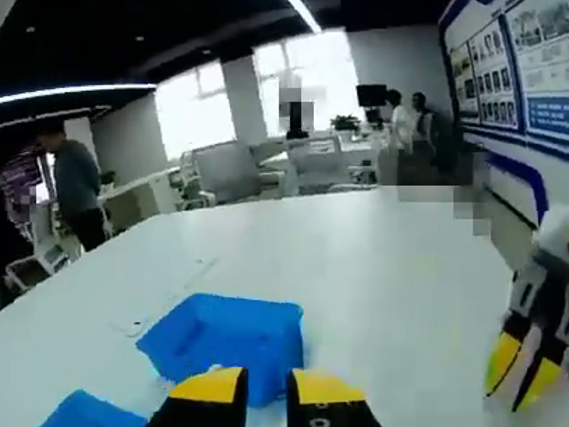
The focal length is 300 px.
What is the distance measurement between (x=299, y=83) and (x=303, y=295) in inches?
169.30

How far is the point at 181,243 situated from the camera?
1028 millimetres

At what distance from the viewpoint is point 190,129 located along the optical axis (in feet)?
15.549

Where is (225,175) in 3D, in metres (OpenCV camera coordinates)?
(-0.456, -0.301, 2.244)

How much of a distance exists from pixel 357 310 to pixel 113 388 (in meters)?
0.391

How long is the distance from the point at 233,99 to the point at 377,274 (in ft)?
15.136

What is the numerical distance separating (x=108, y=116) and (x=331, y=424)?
20.090ft

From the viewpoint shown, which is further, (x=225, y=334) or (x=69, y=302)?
(x=69, y=302)

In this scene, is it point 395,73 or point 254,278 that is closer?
point 254,278

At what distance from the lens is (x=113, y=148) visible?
15.976 ft

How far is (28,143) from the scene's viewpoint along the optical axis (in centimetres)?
310.4

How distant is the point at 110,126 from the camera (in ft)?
15.728

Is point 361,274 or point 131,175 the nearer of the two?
point 361,274

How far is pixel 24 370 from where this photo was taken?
27.3cm

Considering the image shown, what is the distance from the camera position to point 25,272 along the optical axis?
146.5cm

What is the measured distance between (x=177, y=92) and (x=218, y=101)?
2.463 ft

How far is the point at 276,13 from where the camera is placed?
2.792 meters

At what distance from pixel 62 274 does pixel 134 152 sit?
4.759m

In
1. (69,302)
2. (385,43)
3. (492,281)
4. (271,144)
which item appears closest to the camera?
(492,281)

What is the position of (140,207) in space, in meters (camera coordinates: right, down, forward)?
(-2.132, -0.122, 4.001)

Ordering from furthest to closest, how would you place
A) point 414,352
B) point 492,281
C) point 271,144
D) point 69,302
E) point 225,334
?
point 271,144 > point 69,302 > point 492,281 > point 225,334 > point 414,352

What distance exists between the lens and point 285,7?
2.679 meters

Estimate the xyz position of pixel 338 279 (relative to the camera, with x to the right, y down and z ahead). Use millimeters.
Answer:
(114, 137, 598)
